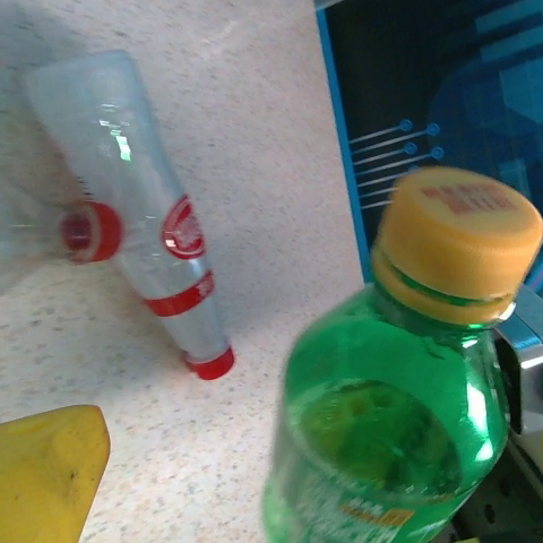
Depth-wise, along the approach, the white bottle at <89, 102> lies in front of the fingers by 14.8cm.
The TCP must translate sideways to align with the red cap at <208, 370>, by 7.8cm to the left.
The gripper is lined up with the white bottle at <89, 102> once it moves 11.1cm to the left and 5.0cm up.
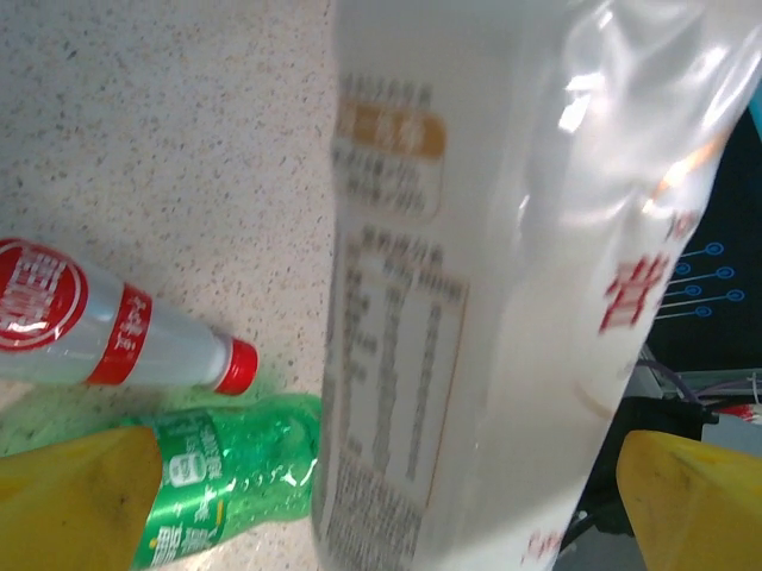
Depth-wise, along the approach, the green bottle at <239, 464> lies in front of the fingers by 7.2cm.
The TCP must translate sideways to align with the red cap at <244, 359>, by 7.4cm to the left.
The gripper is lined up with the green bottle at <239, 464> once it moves 6.3cm to the left and 8.5cm down.
